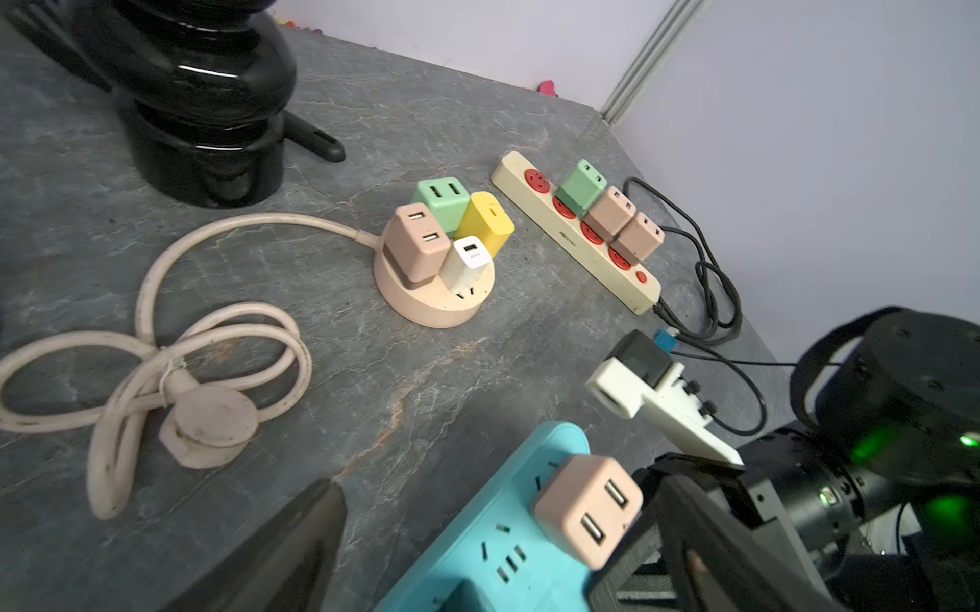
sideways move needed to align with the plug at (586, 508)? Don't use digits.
Four centimetres right.

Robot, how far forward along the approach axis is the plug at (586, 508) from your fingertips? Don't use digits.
Three centimetres.

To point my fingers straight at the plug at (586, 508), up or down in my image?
Down.

